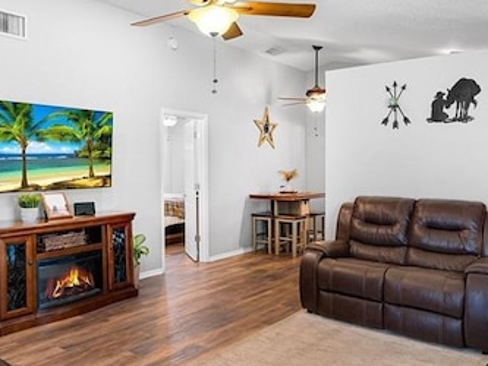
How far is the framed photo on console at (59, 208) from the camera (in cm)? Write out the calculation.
Edge pixels: (42, 206), (71, 206)
True span ≈ 27.9 cm
Span in pixels = 71 − 42 = 29 px
Focal length ≈ 460 px
Distance from the camera = focal length × true span ÷ span in pixels = 460 × 27.9 ÷ 29 = 442.6 cm
